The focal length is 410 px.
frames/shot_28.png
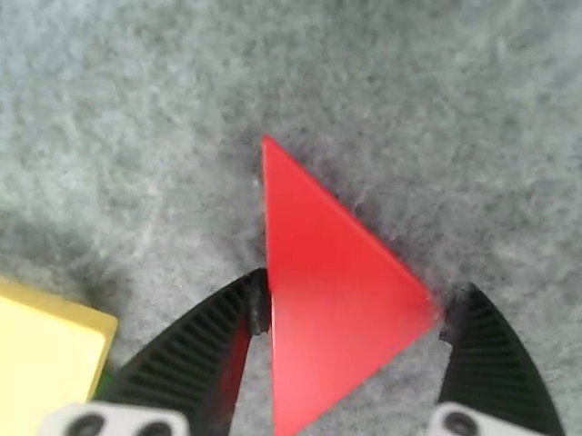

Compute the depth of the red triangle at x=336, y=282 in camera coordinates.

108 mm

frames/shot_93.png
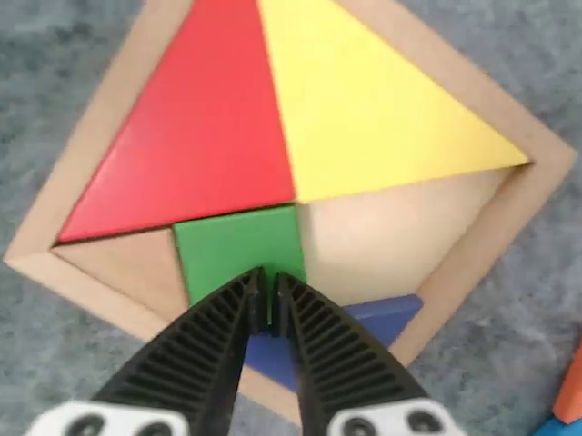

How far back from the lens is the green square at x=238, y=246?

118 mm

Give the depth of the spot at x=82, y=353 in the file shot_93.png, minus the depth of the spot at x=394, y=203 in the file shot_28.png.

23 mm

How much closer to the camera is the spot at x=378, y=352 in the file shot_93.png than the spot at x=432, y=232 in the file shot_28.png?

21 mm

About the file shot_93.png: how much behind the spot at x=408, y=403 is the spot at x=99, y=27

36 mm

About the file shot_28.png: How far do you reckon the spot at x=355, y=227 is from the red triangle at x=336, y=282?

16 mm

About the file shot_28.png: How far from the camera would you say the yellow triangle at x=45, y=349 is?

114 mm

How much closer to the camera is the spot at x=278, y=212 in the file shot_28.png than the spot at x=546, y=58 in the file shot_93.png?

21 mm

